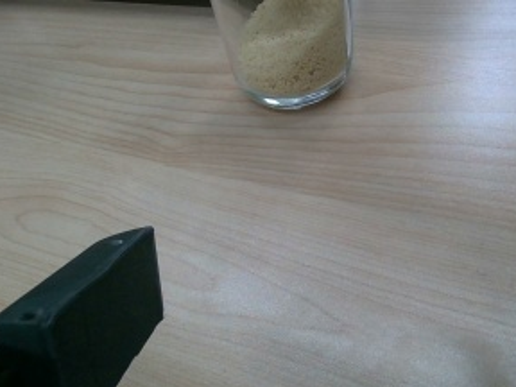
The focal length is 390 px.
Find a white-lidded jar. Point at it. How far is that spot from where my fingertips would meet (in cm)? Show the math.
Where the fingertips would meet: at (341, 237), depth ~ 11.2 cm
White-lidded jar: at (287, 36), depth ~ 16.0 cm
Forward = object depth - fingertip depth = 16.0 - 11.2 = 4.8 cm
Right of the fingertips ~ -1.8 cm
Down from the fingertips ~ -8.0 cm
Total distance = sqrt(forward**2 + right**2 + down**2) = sqrt(4.8**2 + (-1.8)**2 + (-8.0)**2) = 9.5 cm
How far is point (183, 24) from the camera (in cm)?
26.5
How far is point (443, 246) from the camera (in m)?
0.136
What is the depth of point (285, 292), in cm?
13.3
